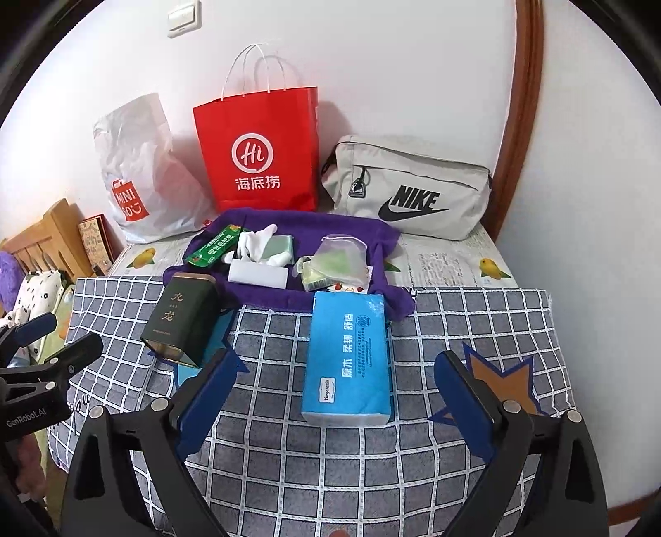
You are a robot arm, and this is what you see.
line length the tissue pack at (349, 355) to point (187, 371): 22.7 cm.
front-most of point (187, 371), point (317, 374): Point (317, 374).
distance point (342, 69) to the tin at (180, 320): 56.2 cm.
